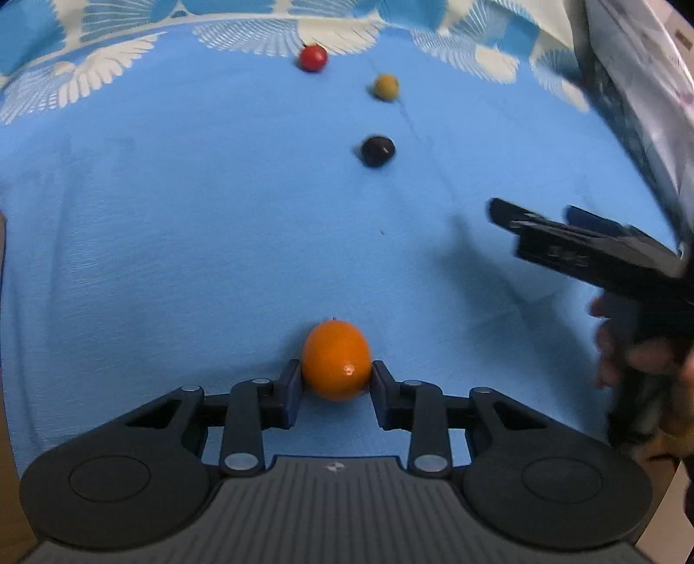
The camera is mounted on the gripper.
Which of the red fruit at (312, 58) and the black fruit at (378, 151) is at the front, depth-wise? black fruit
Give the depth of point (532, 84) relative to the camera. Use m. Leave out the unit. 0.432
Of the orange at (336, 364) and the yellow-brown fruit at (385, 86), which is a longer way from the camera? yellow-brown fruit
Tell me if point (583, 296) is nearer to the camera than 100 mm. nope
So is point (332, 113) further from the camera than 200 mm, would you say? yep
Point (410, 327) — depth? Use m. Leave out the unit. 0.186
